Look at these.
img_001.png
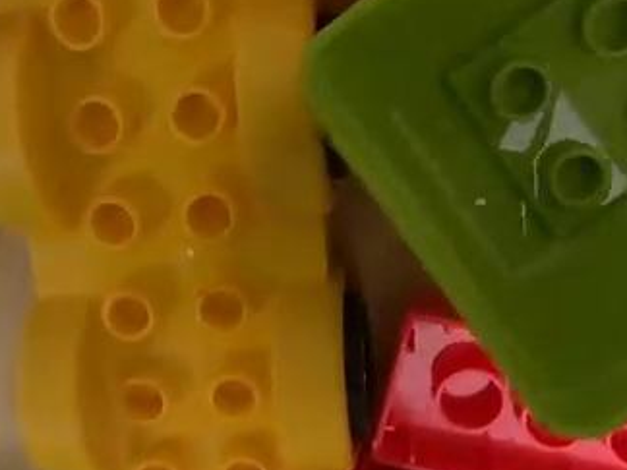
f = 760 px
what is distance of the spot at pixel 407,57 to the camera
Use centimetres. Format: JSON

{"result_cm": 10.6}

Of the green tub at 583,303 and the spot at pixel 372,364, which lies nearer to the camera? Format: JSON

{"result": "green tub at 583,303"}

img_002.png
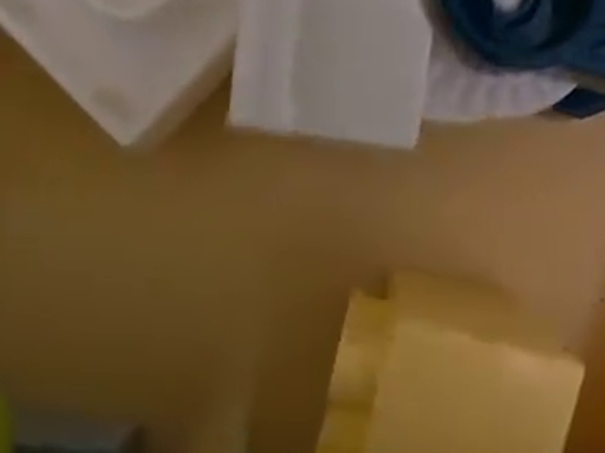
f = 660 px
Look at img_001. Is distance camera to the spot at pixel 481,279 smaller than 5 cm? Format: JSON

{"result": false}

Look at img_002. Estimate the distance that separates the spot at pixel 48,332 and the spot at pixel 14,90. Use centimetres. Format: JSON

{"result_cm": 3.5}

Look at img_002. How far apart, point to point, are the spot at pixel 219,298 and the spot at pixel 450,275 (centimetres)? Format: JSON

{"result_cm": 3.4}

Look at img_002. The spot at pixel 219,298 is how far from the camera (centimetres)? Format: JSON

{"result_cm": 9.8}

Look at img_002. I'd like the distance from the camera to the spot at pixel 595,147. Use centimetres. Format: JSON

{"result_cm": 8.8}

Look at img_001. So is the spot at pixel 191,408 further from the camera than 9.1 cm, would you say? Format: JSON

{"result": true}

